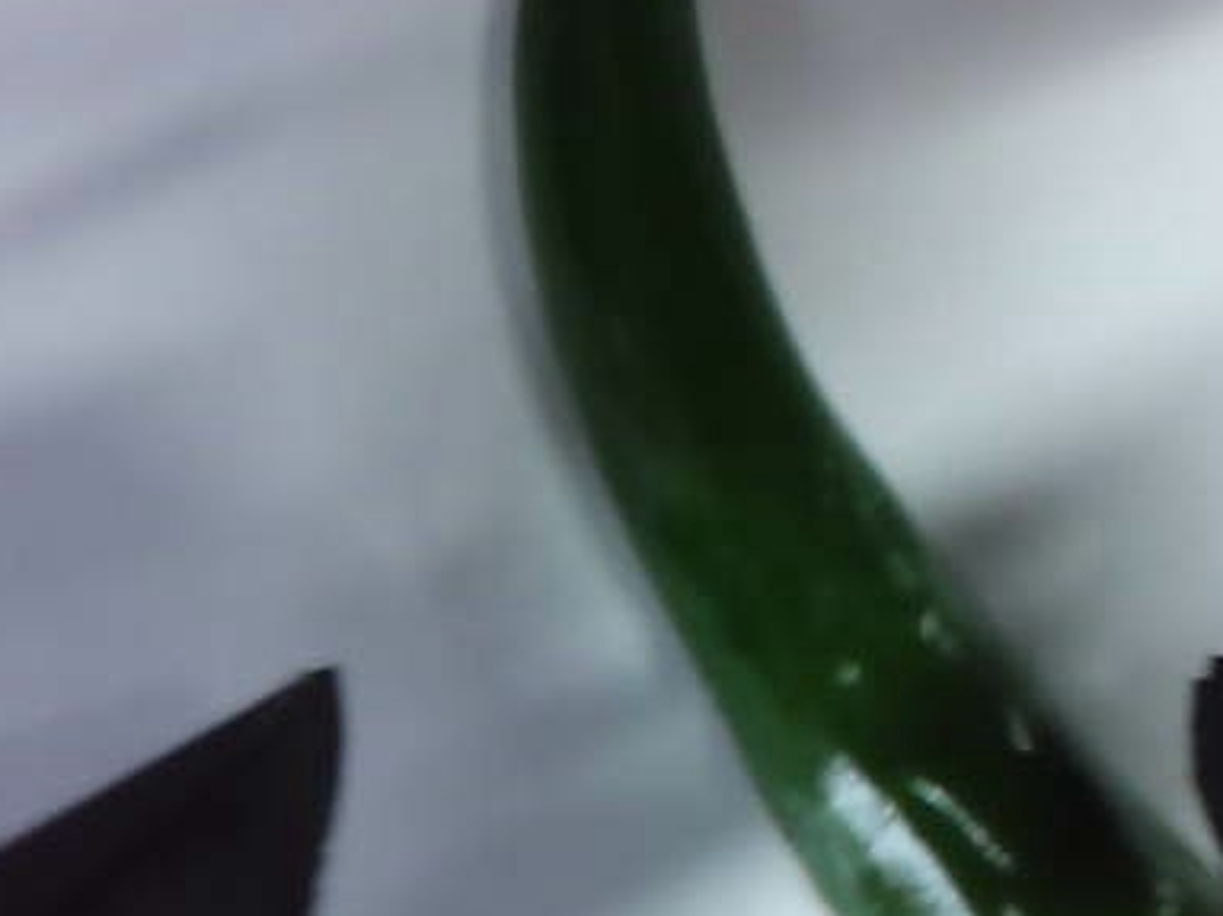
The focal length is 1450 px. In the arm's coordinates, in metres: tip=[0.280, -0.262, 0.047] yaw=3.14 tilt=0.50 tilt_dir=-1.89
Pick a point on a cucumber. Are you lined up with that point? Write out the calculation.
Cucumber: pixel (815, 611)
Where the gripper would land: (770, 713)
Gap right in the picture: about 0.003 m
Gap up in the picture: about 0.009 m
Picture right, in the arm's axes = (cos(yaw), sin(yaw)) = (cos(3.14), sin(3.14)) = (-1.000, 0.002)
Picture up, in the arm's axes = (-sin(yaw), cos(yaw)) = (-0.002, -1.000)
Move = gap right * picture right + gap up * picture up = 0.003 * (-1.000, 0.002) + 0.009 * (-0.002, -1.000) = (-0.003, -0.009) m
Target = tip + move = (0.280, -0.262) + (-0.003, -0.009) = (0.277, -0.271) m
Distance to move = sqrt((-0.003)^2 + (-0.009)^2) = 0.009 m
Lined up (within 0.02 m)? 0.009 < 0.02, so yes
